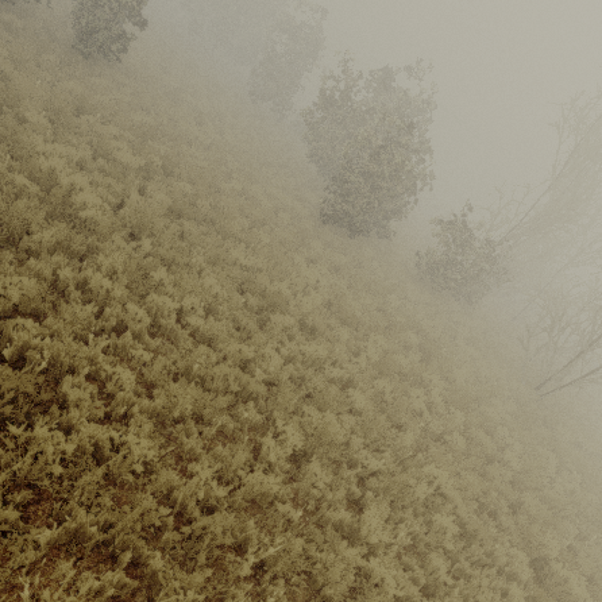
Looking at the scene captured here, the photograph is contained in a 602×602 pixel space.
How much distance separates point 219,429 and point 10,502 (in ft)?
9.36

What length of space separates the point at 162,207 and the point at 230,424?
19.0 feet

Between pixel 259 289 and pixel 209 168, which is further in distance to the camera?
pixel 209 168

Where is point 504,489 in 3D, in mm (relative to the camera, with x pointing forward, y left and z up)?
(9056, -4453, -4145)

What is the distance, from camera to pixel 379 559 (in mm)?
5528

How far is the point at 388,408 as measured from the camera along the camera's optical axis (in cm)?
928

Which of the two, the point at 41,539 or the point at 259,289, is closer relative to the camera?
the point at 41,539

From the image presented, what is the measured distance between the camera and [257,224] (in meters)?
14.2

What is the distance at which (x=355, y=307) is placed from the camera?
40.7ft

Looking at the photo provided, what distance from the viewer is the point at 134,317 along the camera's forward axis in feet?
24.2

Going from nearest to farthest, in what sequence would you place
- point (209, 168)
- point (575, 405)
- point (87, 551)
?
1. point (87, 551)
2. point (209, 168)
3. point (575, 405)

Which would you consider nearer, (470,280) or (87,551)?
(87,551)

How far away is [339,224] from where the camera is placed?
716 inches

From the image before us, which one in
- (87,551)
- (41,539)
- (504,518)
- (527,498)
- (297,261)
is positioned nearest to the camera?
(41,539)

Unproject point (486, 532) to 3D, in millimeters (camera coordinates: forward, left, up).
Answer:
(7193, -3264, -4082)

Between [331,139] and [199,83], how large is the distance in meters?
11.1

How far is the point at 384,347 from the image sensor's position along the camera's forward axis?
1134cm

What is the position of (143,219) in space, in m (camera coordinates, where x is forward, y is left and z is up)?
(9.44, 3.34, 1.69)

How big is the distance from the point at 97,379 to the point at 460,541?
6275 mm

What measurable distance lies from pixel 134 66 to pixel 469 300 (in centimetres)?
1855

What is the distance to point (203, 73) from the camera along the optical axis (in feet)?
103

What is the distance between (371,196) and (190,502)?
14.0 metres

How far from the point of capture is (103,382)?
591 centimetres
